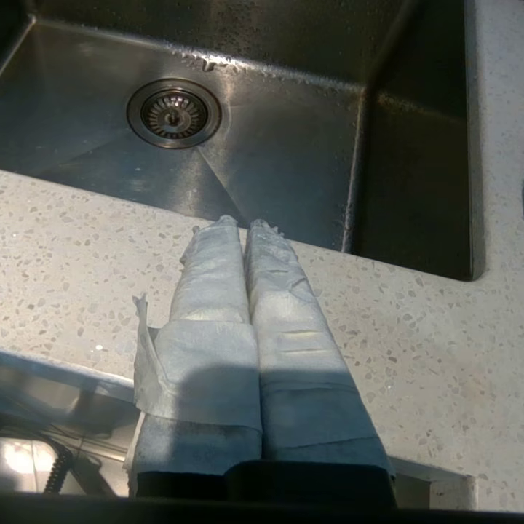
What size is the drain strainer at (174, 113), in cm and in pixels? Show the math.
Actual span ≈ 11.6 cm
Endpoints: (127, 113), (220, 113)
Apparent span = 220 − 127 = 93 px
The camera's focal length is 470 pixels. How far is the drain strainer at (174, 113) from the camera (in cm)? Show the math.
Depth = focal length × actual span ÷ apparent span = 470 × 11.6 ÷ 93 = 58.6 cm
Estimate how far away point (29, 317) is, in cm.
23.0
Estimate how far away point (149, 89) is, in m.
0.609
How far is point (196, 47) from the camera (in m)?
0.630
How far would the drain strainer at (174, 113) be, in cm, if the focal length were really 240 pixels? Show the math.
Depth = focal length × actual span ÷ apparent span = 240 × 11.6 ÷ 93 = 29.9 cm
